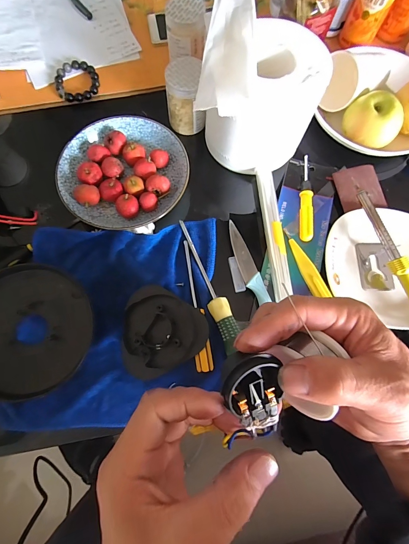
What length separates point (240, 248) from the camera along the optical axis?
39.4 centimetres

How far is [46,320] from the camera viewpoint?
1.187 ft

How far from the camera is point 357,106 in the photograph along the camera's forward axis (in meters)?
0.405

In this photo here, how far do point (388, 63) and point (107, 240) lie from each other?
0.477 meters

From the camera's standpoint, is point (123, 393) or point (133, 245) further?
point (133, 245)

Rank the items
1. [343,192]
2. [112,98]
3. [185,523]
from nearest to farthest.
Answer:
[185,523] < [343,192] < [112,98]

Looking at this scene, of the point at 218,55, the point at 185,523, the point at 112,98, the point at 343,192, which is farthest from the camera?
the point at 112,98

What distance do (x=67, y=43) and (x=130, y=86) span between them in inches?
5.69

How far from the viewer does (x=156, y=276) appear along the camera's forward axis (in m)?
0.382

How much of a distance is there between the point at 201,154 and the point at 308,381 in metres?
0.441

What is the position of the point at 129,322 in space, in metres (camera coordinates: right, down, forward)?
(-0.096, 0.064, 0.362)

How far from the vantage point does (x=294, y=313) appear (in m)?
0.175

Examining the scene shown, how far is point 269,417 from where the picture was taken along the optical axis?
0.173m

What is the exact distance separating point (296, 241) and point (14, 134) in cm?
48.5

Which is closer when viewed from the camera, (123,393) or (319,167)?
(123,393)

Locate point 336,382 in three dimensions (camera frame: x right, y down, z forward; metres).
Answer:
(0.068, 0.056, 0.149)

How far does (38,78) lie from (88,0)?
188 mm

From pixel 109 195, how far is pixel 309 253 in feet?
0.937

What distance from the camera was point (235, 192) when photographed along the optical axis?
1.763 ft

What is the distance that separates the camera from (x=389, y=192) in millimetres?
522

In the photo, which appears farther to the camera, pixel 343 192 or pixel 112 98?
pixel 112 98

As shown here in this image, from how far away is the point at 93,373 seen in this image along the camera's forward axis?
0.343 meters

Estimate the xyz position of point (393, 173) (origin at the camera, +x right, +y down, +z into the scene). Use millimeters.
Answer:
(311, -162, 483)
